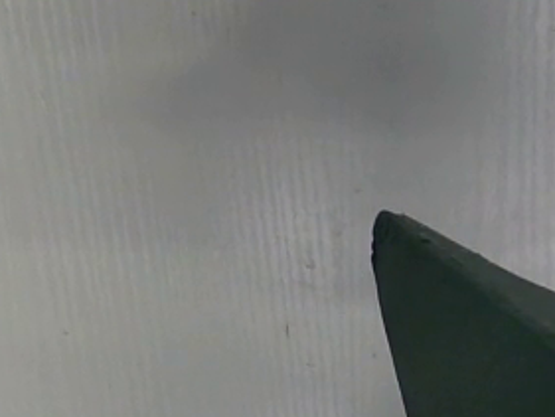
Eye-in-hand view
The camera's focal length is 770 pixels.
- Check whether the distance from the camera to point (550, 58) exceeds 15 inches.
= Nope
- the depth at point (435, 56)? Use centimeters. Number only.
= 22.3
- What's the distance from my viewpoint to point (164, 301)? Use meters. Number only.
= 0.268
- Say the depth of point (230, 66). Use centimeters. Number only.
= 23.3
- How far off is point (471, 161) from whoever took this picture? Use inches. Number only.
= 9.1
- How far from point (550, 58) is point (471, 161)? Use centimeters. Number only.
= 3.5
